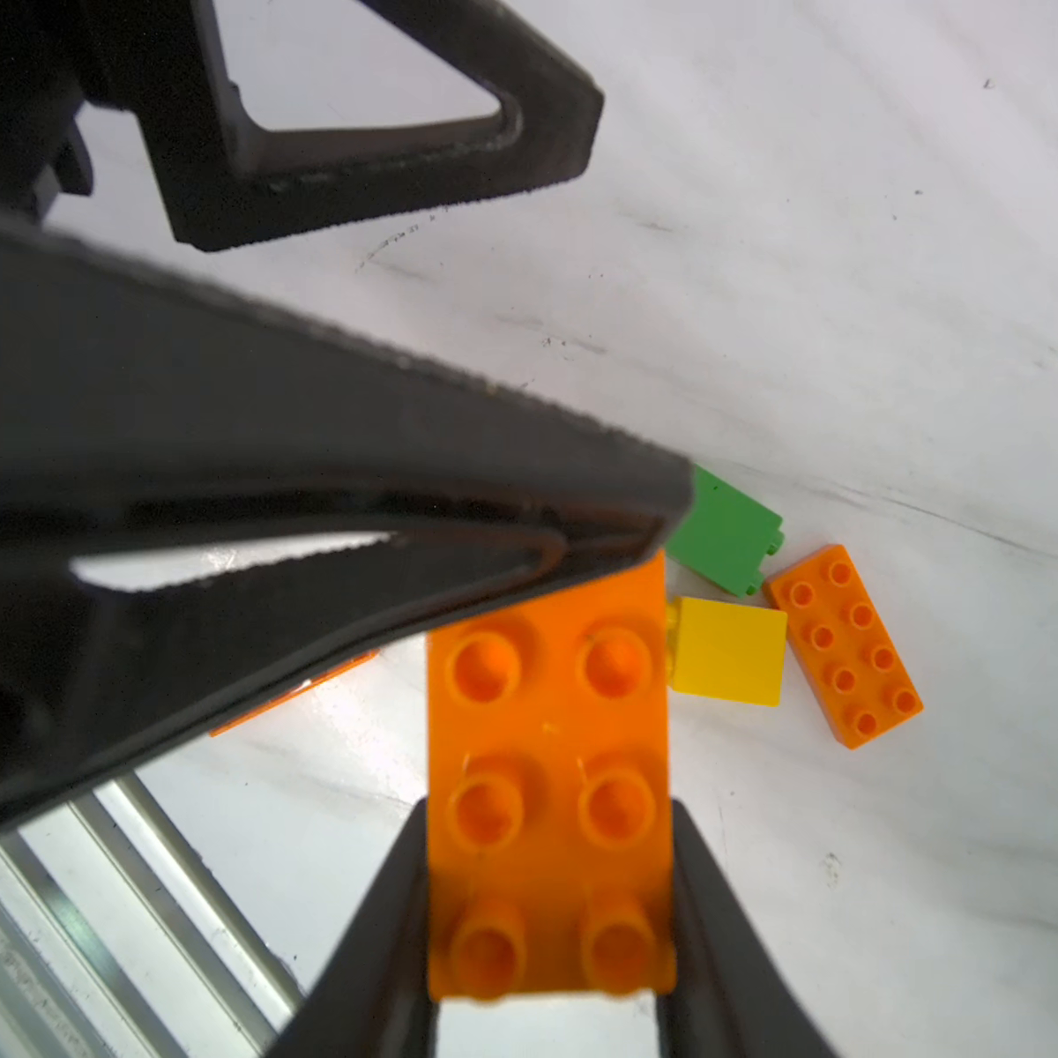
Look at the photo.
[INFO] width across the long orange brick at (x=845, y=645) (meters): 0.034
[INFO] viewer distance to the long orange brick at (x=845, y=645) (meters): 0.216
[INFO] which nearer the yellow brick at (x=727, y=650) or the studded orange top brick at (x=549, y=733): studded orange top brick
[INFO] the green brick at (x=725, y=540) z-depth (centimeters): 21.3
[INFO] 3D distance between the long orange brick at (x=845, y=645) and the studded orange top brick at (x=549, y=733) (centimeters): 17.8
